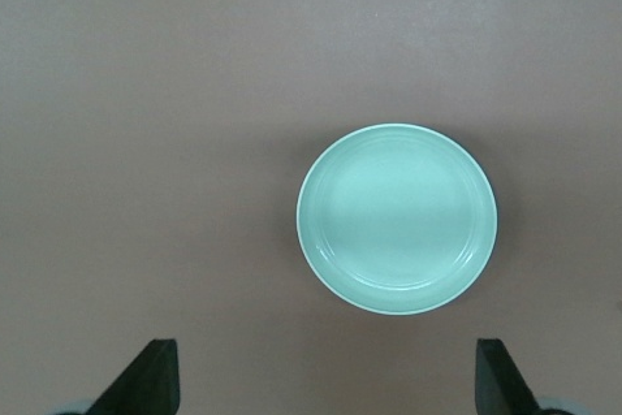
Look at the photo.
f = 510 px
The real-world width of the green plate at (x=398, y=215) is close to 20 cm.
